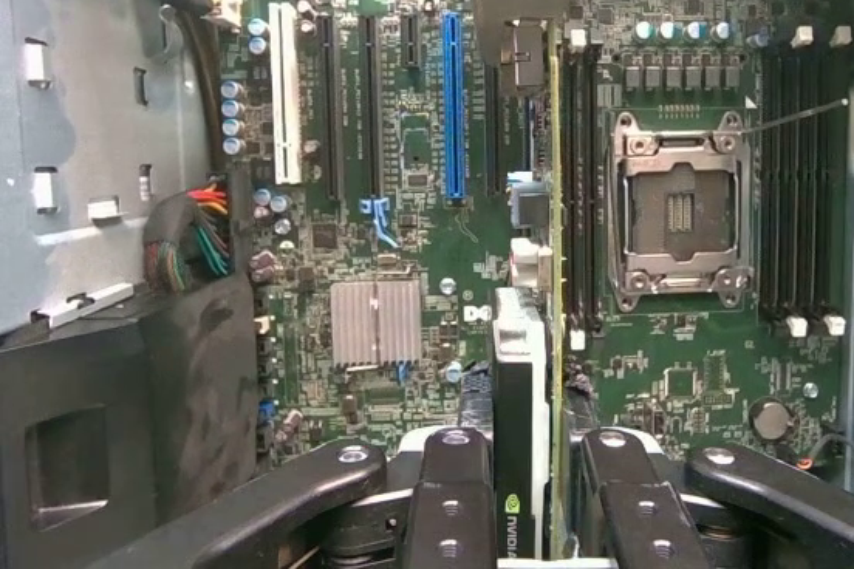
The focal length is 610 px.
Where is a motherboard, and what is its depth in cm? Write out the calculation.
Location: (399, 170)
Edges: (252, 175), (843, 171)
Apparent span = √((843 - 252)² + (175 - 171)²) = 591 px
Physical span ≈ 30.5 cm
Depth = focal length · physical span / apparent span = 610 · 30.5 / 591 = 31.5 cm
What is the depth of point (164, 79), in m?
0.261
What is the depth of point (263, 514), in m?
0.081
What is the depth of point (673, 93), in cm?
31.3
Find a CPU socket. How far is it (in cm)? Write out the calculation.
Location: (678, 183)
Edges: (679, 132), (679, 293)
Apparent span = 293 - 132 = 161 px
Physical span ≈ 8.3 cm
Depth = focal length · physical span / apparent span = 610 · 8.3 / 161 = 31.4 cm
